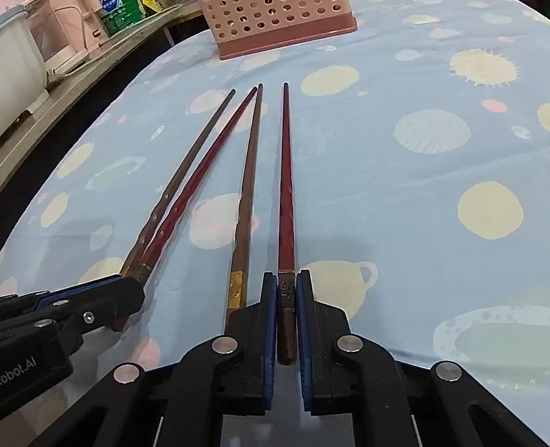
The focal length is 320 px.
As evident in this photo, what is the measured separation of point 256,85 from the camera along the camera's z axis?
11.29 inches

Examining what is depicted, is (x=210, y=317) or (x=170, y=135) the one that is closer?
(x=210, y=317)

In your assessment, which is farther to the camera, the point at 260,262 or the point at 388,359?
the point at 260,262

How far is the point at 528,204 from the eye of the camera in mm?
121

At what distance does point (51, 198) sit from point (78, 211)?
8.7 centimetres

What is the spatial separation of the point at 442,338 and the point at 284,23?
1.189ft

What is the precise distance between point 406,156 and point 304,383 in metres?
0.14

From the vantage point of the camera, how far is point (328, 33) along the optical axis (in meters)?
0.32

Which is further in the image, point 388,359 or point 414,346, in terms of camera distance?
point 414,346

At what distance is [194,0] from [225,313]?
94.7 centimetres

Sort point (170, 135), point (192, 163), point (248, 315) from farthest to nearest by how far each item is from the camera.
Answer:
1. point (170, 135)
2. point (192, 163)
3. point (248, 315)

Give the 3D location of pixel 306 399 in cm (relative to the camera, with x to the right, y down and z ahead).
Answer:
(0.7, 4.3, 6.8)

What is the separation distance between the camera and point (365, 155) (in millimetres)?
181

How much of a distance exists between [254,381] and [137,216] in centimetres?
17.7

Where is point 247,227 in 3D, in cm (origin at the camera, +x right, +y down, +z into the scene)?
(-1.5, 0.2, 17.1)

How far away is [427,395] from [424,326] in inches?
2.00

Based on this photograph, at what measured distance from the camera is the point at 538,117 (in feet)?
0.49

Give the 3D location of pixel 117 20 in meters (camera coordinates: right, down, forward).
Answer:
(-0.445, -0.549, 0.669)

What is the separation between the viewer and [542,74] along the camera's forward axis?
172 mm

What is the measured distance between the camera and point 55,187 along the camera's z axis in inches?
12.29

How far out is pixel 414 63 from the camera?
0.23 m

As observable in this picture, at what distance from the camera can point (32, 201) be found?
319 mm

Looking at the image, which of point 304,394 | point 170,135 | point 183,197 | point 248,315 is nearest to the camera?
point 304,394
